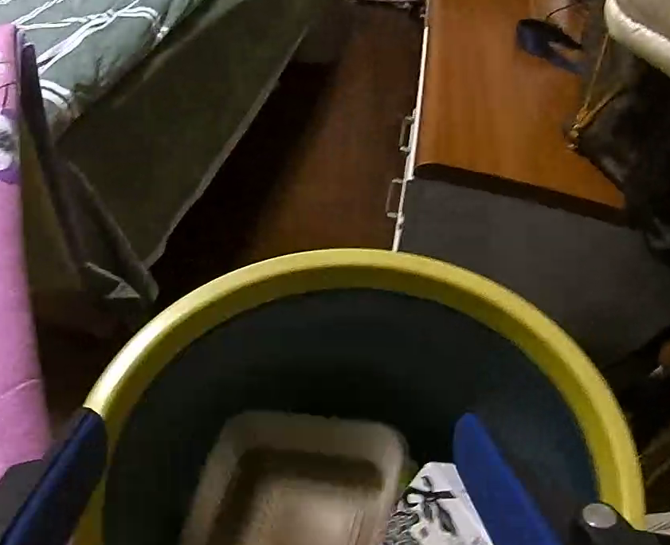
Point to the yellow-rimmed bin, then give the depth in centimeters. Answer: (562, 339), 20.9 centimetres
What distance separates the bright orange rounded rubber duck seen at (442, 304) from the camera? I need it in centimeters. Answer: Not visible.
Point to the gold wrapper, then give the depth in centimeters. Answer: Not in frame.
